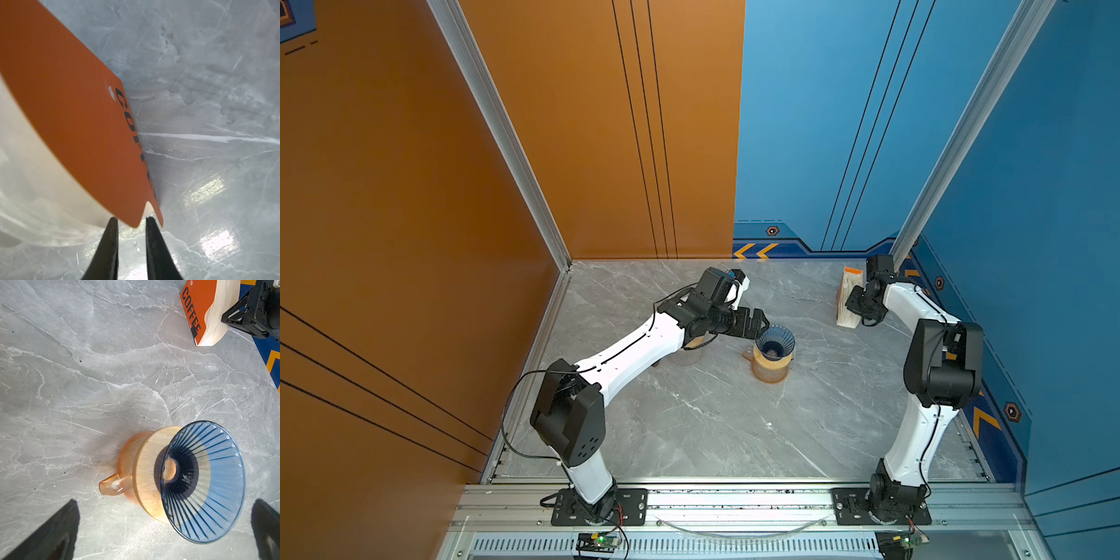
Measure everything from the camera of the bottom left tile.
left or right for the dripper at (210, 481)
right
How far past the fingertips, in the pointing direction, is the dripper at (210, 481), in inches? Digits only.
3.3
